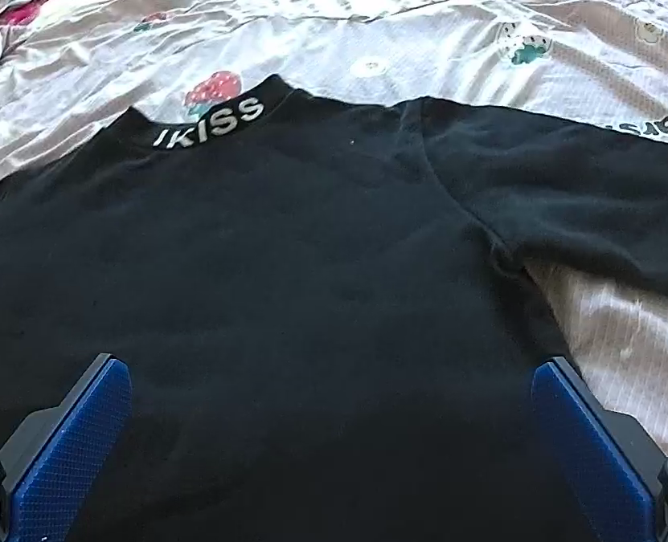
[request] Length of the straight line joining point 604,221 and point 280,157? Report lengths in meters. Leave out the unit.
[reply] 0.215
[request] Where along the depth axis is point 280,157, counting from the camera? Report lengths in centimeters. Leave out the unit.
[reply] 33.4
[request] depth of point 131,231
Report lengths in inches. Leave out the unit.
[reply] 12.3
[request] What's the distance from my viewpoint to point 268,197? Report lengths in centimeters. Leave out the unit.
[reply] 31.1
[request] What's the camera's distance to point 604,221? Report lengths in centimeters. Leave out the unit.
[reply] 24.6
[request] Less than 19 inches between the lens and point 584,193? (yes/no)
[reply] Yes.
